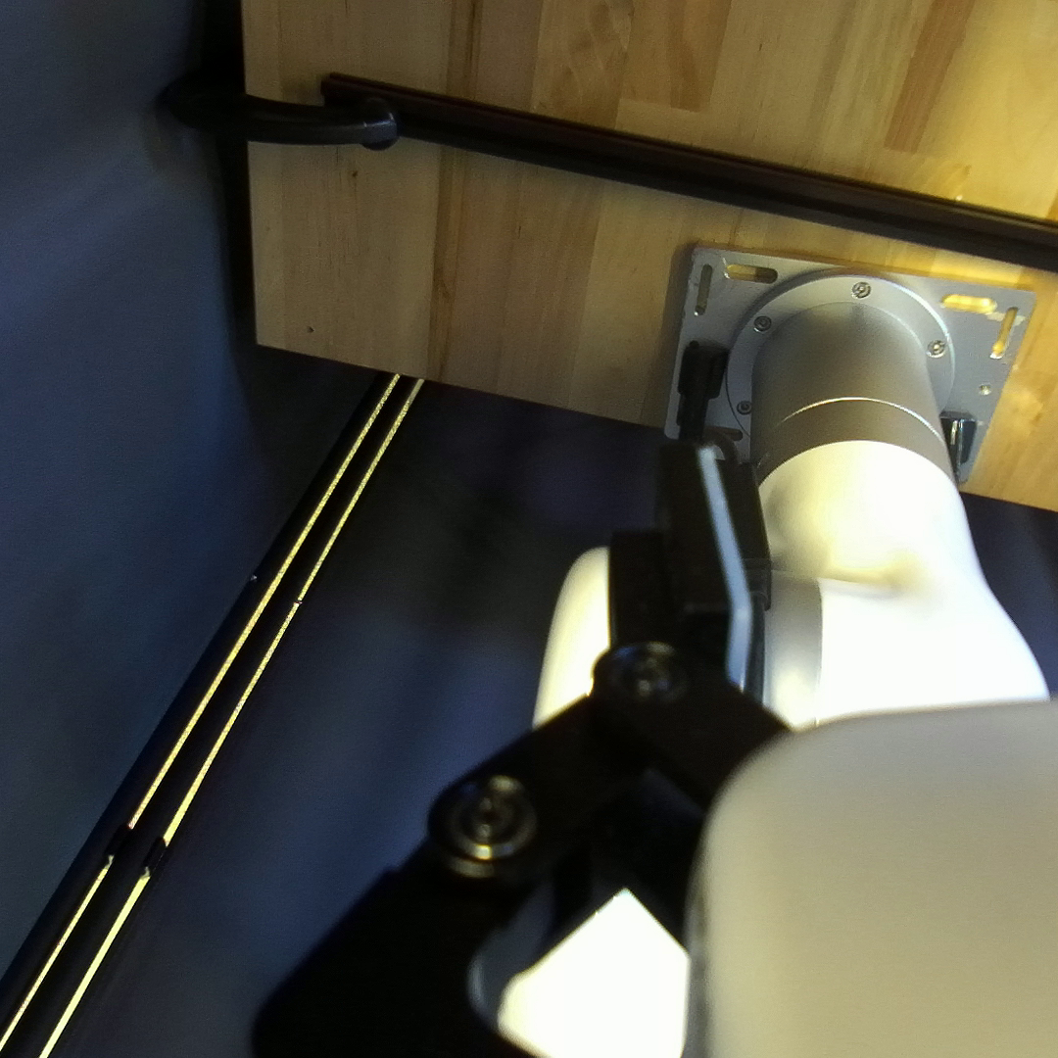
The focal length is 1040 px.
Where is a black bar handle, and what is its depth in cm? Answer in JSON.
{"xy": [211, 108], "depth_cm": 51.9}
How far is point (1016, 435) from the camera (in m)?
0.598
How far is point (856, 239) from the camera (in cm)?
54.9
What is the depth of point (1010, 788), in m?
0.072
